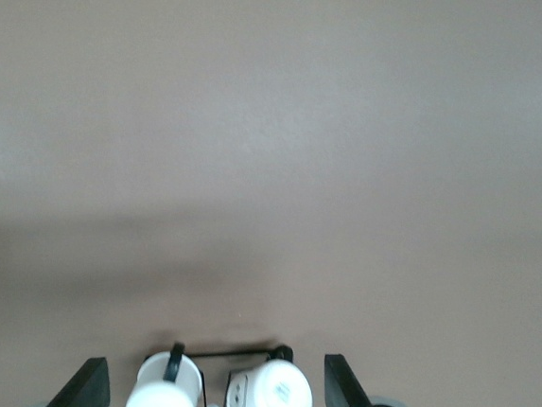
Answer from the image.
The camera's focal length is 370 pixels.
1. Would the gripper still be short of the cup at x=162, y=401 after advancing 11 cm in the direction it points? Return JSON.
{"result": true}
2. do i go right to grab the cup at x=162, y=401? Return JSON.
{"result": false}
